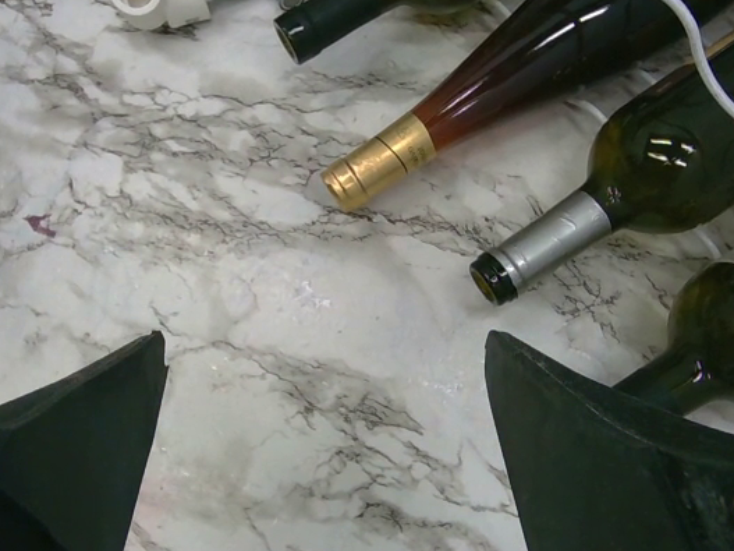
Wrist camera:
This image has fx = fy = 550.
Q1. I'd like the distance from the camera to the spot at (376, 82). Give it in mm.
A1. Approximately 365 millimetres.

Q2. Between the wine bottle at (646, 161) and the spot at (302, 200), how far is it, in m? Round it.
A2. I get 0.20 metres.

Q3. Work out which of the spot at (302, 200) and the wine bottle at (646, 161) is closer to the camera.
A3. The wine bottle at (646, 161) is closest.

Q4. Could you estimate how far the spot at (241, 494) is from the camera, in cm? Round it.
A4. 31 centimetres or so.

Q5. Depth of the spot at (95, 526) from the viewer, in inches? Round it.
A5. Maybe 4 inches.

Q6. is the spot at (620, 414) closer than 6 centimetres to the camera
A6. No

